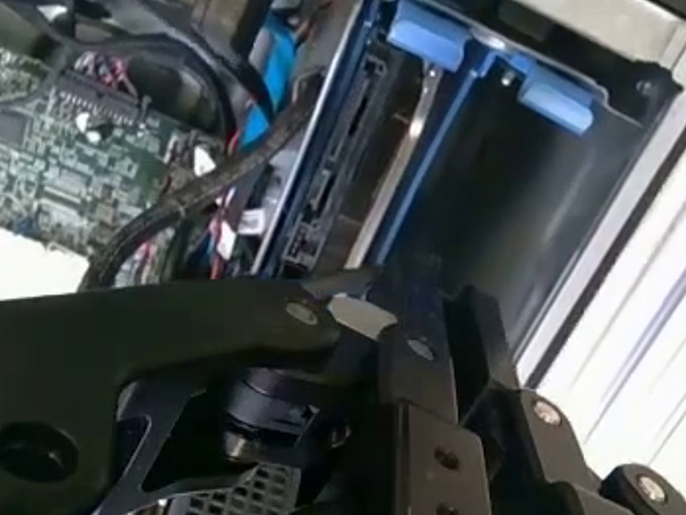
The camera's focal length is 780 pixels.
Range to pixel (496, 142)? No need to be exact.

Approx. 10 inches.

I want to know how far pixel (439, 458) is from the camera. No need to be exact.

Approx. 4 inches.

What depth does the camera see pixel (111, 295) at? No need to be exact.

Approx. 4 inches.

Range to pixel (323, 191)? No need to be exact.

Approx. 8 inches.

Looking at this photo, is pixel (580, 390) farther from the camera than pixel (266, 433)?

Yes.

